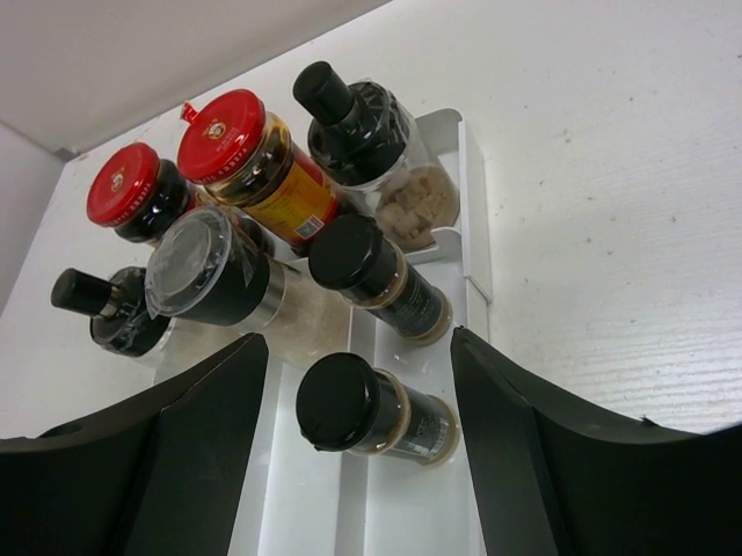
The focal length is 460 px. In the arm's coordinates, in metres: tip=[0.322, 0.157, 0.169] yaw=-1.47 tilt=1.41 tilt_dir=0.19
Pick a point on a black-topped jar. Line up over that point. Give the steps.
Black-topped jar: pixel (356, 263)
Going straight down, the gripper lands at: (494, 425)
Offset right in the picture ≈ -0.023 m
Offset up in the picture ≈ 0.057 m
Picture right, in the arm's axes = (cos(yaw), sin(yaw)) = (cos(-1.47), sin(-1.47)) = (0.101, -0.995)
Picture up, in the arm's axes = (-sin(yaw), cos(yaw)) = (0.995, 0.101)
Move = offset right × picture right + offset up × picture up = -0.023 × (0.101, -0.995) + 0.057 × (0.995, 0.101) = (0.054, 0.029) m
Goal = tip + move = (0.322, 0.157) + (0.054, 0.029) = (0.376, 0.186) m
Distance to move = √(0.054² + 0.029²) = 0.061 m
Lined up before the move (within 0.02 m)? 0.061 ≥ 0.02, so no
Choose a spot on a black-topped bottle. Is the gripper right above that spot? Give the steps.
Black-topped bottle: pixel (364, 139)
Going straight down, the gripper lands at: (494, 425)
Offset right in the picture ≈ -0.017 m
Offset up in the picture ≈ 0.130 m
Picture right, in the arm's axes = (cos(yaw), sin(yaw)) = (cos(-1.47), sin(-1.47)) = (0.101, -0.995)
Picture up, in the arm's axes = (-sin(yaw), cos(yaw)) = (0.995, 0.101)
Move = offset right × picture right + offset up × picture up = -0.017 × (0.101, -0.995) + 0.130 × (0.995, 0.101) = (0.128, 0.030) m
Goal = tip + move = (0.322, 0.157) + (0.128, 0.030) = (0.450, 0.187) m
Distance to move = √(0.128² + 0.030²) = 0.131 m
Lined up (within 0.02 m)? 0.131 ≥ 0.02, so no
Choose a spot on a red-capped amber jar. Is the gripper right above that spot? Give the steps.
Red-capped amber jar: pixel (238, 151)
Going straight down, the gripper lands at: (494, 425)
Offset right in the picture ≈ -0.085 m
Offset up in the picture ≈ 0.135 m
Picture right, in the arm's axes = (cos(yaw), sin(yaw)) = (cos(-1.47), sin(-1.47)) = (0.101, -0.995)
Picture up, in the arm's axes = (-sin(yaw), cos(yaw)) = (0.995, 0.101)
Move = offset right × picture right + offset up × picture up = -0.085 × (0.101, -0.995) + 0.135 × (0.995, 0.101) = (0.126, 0.098) m
Goal = tip + move = (0.322, 0.157) + (0.126, 0.098) = (0.448, 0.255) m
Distance to move = √(0.126² + 0.098²) = 0.160 m
Lined up (within 0.02 m)? 0.160 ≥ 0.02, so no
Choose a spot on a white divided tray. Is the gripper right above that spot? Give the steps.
White divided tray: pixel (307, 503)
Going straight down, the gripper lands at: (494, 425)
Offset right in the picture ≈ -0.127 m
Offset up in the picture ≈ -0.036 m
Picture right, in the arm's axes = (cos(yaw), sin(yaw)) = (cos(-1.47), sin(-1.47)) = (0.101, -0.995)
Picture up, in the arm's axes = (-sin(yaw), cos(yaw)) = (0.995, 0.101)
Move = offset right × picture right + offset up × picture up = -0.127 × (0.101, -0.995) + (-0.036) × (0.995, 0.101) = (-0.049, 0.123) m
Goal = tip + move = (0.322, 0.157) + (-0.049, 0.123) = (0.273, 0.280) m
Distance to move = √((-0.049)² + 0.123²) = 0.132 m
Lined up (within 0.02 m)? 0.132 ≥ 0.02, so no
